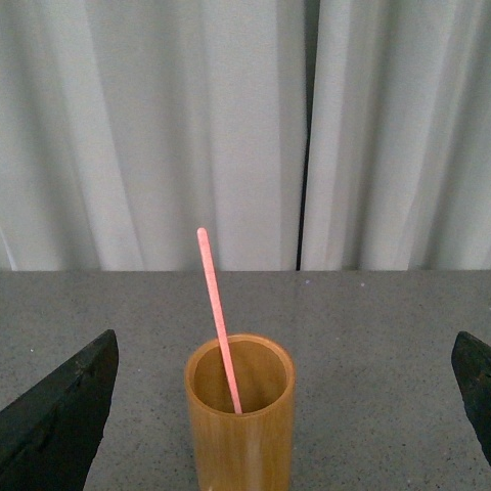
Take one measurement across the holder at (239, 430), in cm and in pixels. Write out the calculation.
Real span ~ 7.2 cm
Edge pixels: (189, 412), (293, 412)
Apparent span = 293 - 189 = 104 px
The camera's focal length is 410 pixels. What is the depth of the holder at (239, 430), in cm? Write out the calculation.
Distance = focal length * real span / apparent span = 410 * 7.2 / 104 = 28.4 cm
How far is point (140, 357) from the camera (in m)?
0.48
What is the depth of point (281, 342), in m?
0.51
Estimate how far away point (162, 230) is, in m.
0.62
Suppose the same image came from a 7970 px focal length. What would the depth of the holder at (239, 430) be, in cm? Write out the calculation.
Distance = focal length * real span / apparent span = 7970 * 7.2 / 104 = 551.8 cm
